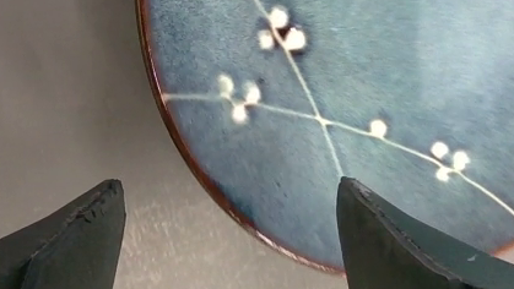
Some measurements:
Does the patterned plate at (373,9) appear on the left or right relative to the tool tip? right
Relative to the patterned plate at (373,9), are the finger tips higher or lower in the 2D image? lower
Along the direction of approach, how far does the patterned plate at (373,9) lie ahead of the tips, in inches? 2.5 in
